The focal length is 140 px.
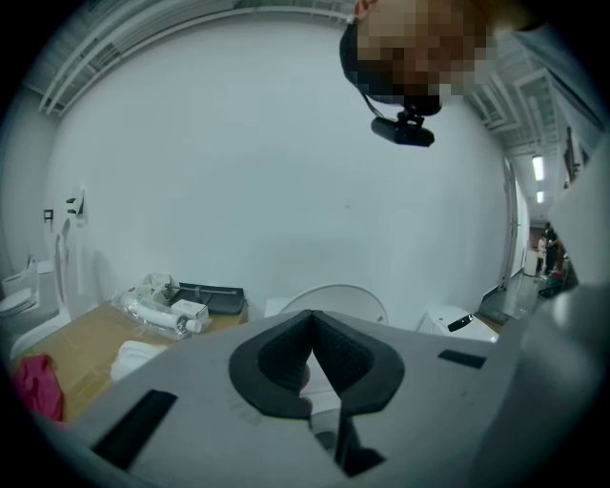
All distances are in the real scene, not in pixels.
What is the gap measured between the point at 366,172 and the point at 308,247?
0.35 meters

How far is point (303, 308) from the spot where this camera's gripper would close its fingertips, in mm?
237

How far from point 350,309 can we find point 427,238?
0.54 metres

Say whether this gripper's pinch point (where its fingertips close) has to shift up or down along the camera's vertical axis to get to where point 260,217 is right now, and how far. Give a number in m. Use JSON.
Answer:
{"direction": "up", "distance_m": 0.138}

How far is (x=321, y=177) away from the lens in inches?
18.48

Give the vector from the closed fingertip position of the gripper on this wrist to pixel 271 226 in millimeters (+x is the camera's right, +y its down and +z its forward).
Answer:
(-116, -109, 368)

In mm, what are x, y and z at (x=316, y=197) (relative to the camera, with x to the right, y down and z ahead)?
(47, -156, 483)

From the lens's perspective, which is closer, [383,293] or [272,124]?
[272,124]

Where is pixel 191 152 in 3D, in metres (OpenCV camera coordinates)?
(-0.411, -0.334, 0.396)

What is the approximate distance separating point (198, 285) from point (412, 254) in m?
0.87

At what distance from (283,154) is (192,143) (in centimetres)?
35.6

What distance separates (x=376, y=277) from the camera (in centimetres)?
55.1

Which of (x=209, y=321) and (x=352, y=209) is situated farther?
(x=352, y=209)

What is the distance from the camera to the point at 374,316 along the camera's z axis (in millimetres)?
346

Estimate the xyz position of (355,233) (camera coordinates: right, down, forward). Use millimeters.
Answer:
(196, -37, 516)

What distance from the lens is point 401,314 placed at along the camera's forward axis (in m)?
0.61

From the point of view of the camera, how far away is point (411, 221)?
0.52 meters

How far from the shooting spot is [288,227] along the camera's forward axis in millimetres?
486

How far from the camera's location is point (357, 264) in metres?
0.53

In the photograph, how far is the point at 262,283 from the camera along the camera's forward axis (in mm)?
495

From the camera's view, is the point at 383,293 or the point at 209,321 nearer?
the point at 209,321

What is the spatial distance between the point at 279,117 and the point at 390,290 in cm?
82.2

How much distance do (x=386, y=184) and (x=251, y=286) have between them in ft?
2.08

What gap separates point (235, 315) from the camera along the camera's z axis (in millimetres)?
409

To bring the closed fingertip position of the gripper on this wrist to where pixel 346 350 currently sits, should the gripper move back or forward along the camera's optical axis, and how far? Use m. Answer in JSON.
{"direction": "back", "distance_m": 0.041}
